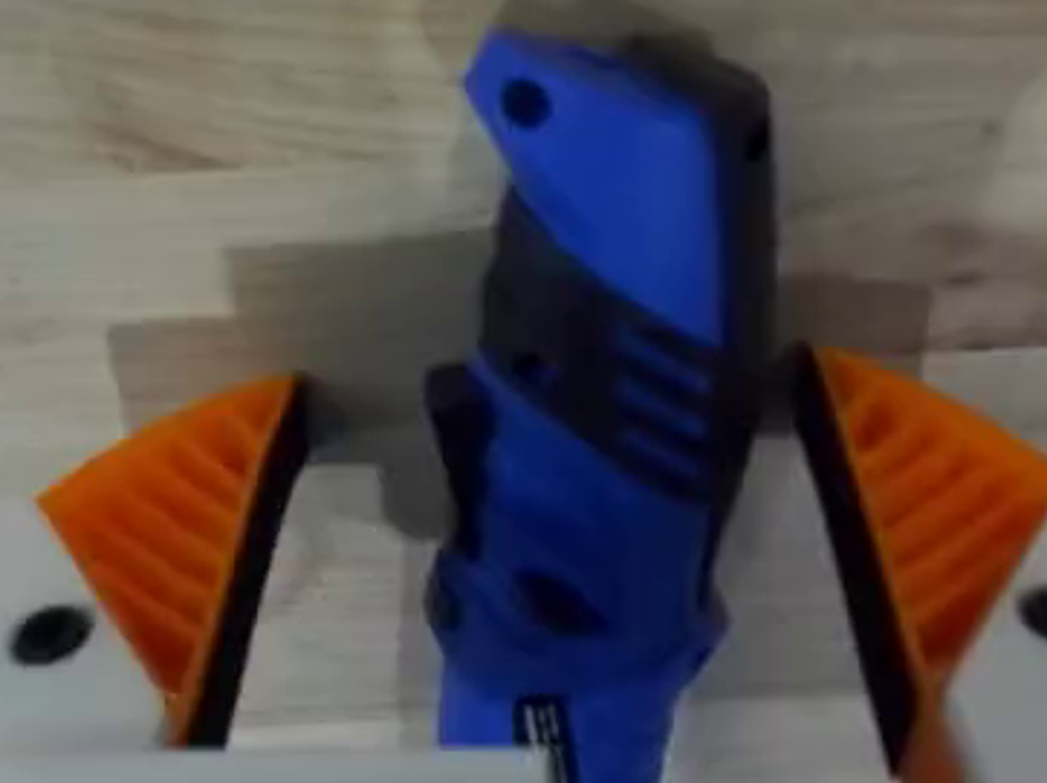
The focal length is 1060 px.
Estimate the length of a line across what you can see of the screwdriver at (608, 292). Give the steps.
Real size ≈ 11.9 cm
Edge pixels: (556, 716), (640, 36)
Size in the image = √((640 - 556)² + (716 - 36)²) = 685 px
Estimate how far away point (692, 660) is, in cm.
19.7
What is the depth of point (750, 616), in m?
0.235
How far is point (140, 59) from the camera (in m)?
0.174
